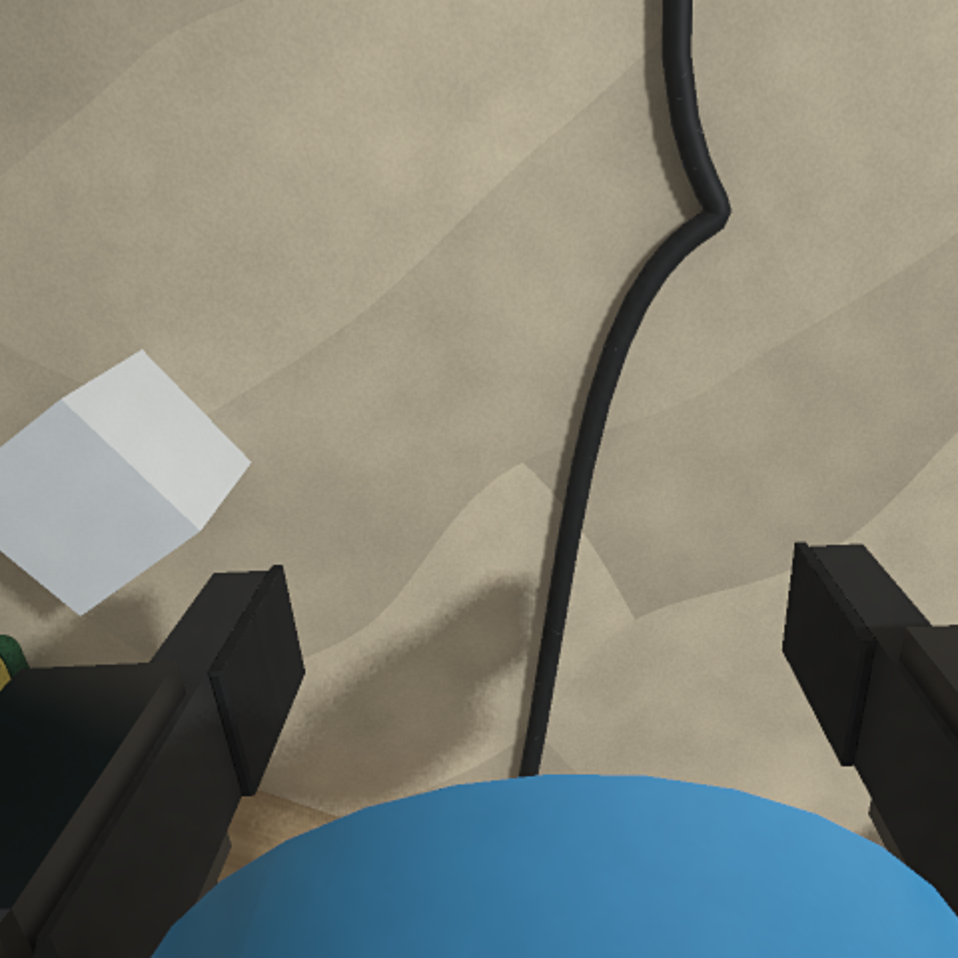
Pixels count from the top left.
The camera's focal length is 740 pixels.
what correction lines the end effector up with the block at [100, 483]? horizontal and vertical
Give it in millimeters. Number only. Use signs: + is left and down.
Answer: [82, -13]
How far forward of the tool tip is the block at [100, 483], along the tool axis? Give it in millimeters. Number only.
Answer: 25
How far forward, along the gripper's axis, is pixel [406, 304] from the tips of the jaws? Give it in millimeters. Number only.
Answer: 59
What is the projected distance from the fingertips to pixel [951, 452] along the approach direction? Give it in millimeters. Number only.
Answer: 64
